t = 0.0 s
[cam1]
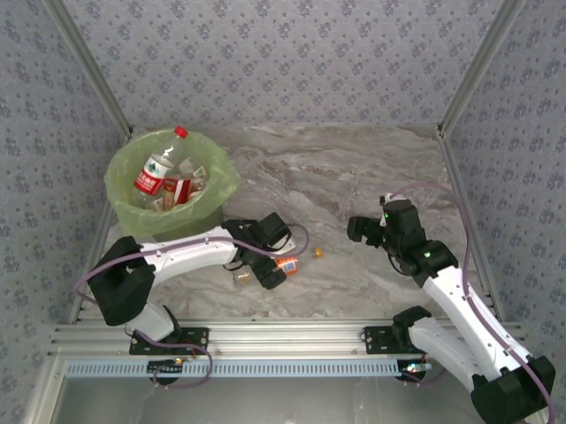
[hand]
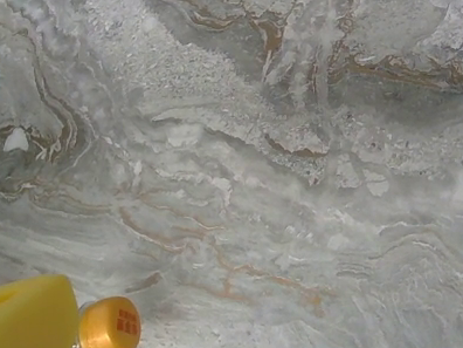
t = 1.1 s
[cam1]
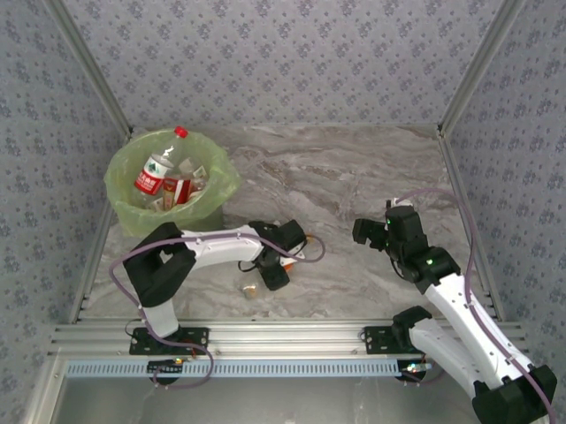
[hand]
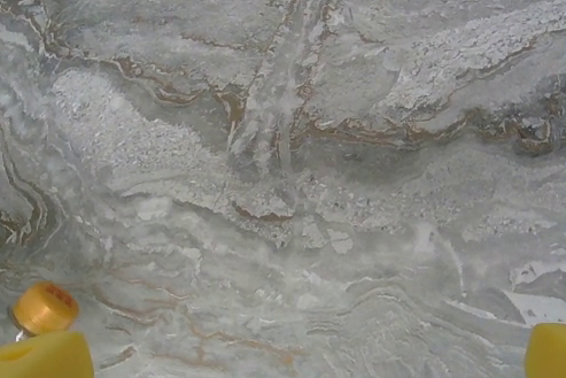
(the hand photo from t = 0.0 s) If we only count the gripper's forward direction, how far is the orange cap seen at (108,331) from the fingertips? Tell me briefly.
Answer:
8.4 cm or so.
